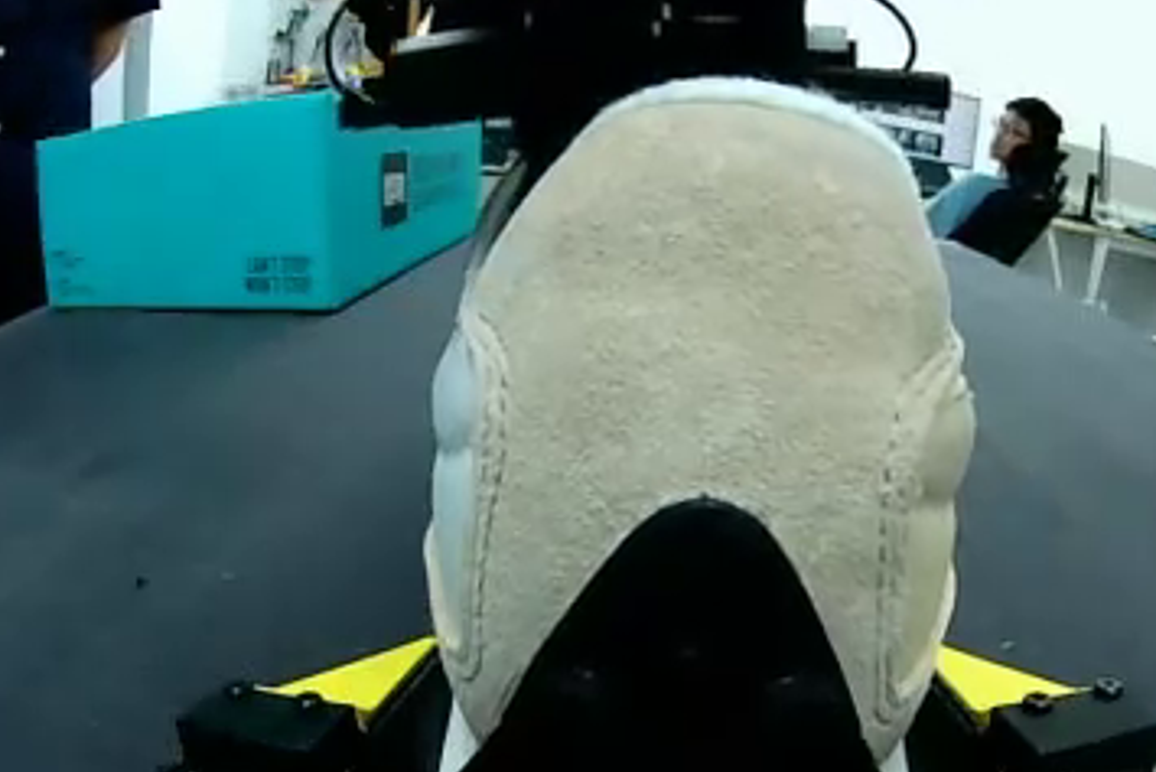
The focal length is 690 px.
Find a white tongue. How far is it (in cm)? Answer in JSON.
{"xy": [708, 311], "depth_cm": 7.4}
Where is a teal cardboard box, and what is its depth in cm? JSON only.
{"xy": [239, 203], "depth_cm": 36.5}
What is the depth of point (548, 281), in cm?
7.6
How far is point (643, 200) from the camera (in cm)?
7.4
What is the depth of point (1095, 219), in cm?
281.2
